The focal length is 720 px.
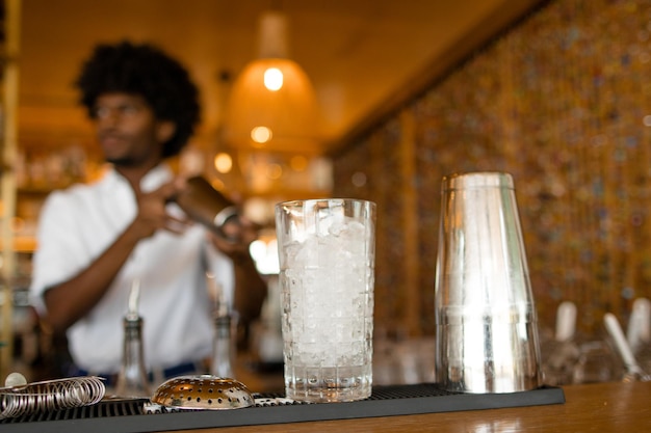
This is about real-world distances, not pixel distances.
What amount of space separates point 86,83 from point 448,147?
2046 millimetres

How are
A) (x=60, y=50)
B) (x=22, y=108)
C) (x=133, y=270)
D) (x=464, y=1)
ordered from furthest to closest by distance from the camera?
(x=22, y=108) → (x=60, y=50) → (x=464, y=1) → (x=133, y=270)

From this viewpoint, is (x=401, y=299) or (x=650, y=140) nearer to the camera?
(x=650, y=140)

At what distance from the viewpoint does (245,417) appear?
0.62 m

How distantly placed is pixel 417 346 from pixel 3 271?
5.75 ft

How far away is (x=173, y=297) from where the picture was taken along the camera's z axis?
1.96 metres

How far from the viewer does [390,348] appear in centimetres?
219

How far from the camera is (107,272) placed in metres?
1.67

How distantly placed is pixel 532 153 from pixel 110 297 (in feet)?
5.66

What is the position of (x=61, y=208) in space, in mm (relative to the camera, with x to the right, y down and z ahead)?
(-694, -22, 1886)

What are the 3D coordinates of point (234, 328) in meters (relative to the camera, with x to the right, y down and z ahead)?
(-0.18, 0.22, 1.43)

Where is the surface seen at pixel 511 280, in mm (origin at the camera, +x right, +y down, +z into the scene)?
(198, 69, 762)

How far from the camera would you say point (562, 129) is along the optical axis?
2.61m

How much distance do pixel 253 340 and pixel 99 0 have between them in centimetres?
215

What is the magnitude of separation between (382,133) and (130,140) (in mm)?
3132

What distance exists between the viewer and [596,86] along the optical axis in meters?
2.42

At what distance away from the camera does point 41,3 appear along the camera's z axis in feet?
13.5

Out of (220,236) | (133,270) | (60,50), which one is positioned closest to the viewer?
(220,236)

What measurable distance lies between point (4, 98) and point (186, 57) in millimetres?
2316

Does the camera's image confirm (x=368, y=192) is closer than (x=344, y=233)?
No

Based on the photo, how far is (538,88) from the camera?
109 inches

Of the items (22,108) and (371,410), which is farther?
(22,108)

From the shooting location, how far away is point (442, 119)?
12.5 ft
